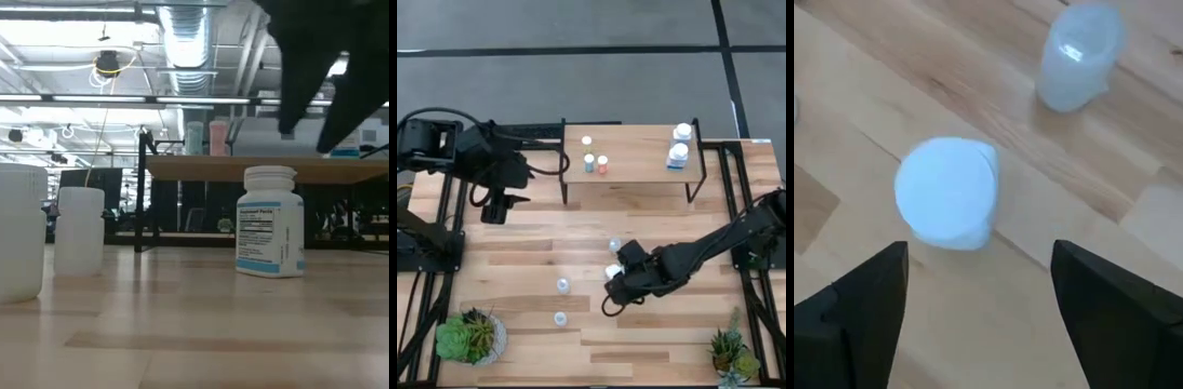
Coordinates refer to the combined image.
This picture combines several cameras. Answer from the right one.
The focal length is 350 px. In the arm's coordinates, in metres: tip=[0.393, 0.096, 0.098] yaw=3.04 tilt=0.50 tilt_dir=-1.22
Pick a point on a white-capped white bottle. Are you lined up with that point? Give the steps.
White-capped white bottle: at (946, 193)
Where the gripper would land: (1007, 242)
Gap right in the picture ≈ -0.016 m
Gap up in the picture ≈ 0.021 m
Picture right, in the arm's axes = (cos(yaw), sin(yaw)) = (cos(3.04), sin(3.04)) = (-0.995, 0.101)
Picture up, in the arm's axes = (-sin(yaw), cos(yaw)) = (-0.101, -0.995)
Move = gap right × picture right + gap up × picture up = -0.016 × (-0.995, 0.101) + 0.021 × (-0.101, -0.995) = (0.014, -0.023) m
New position = tip + move = (0.393, 0.096) + (0.014, -0.023) = (0.407, 0.073) m
Distance to move = √(0.014² + (-0.023)²) = 0.027 m
Lined up (within 0.02 m)? 0.027 ≥ 0.02, so no
